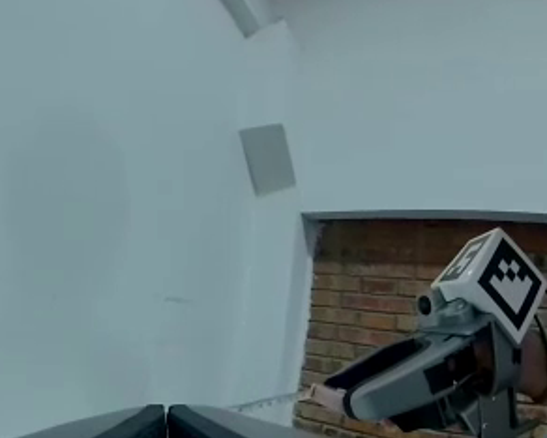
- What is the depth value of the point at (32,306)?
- 10.3 in.
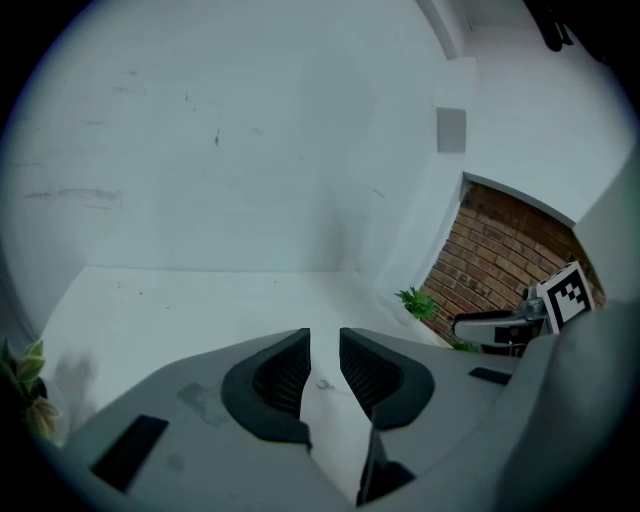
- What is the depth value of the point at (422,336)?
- 13.3 in.
